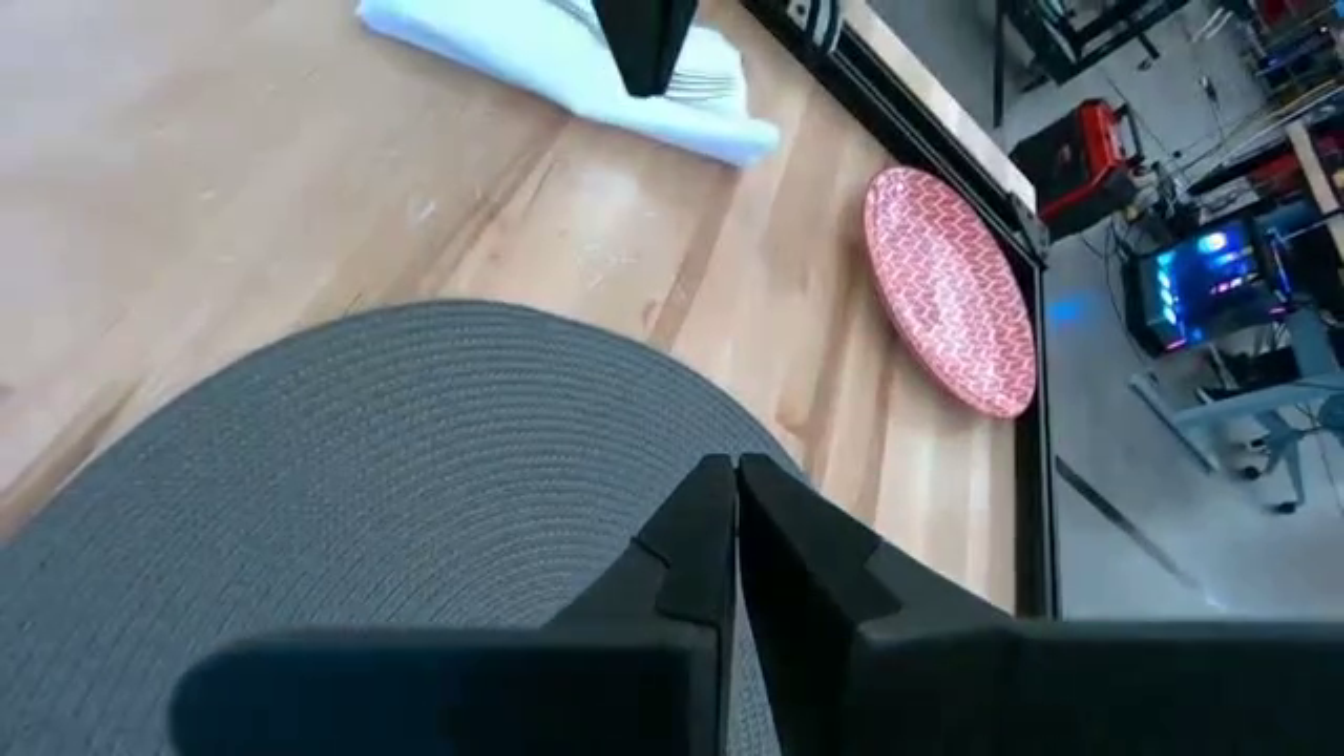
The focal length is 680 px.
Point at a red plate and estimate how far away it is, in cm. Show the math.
Position in the image: (939, 265)
Edge pixels: (896, 168), (1003, 417)
Size in the image = √((1003 − 896)² + (417 − 168)²) = 271 px
True size ≈ 19.5 cm
Depth = focal length × true size ÷ size in the image = 680 × 19.5 ÷ 271 = 48.9 cm
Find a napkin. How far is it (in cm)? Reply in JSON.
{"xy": [519, 40], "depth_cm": 33.6}
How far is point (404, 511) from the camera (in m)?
0.237
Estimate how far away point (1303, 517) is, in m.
2.525
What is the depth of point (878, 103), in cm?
52.0
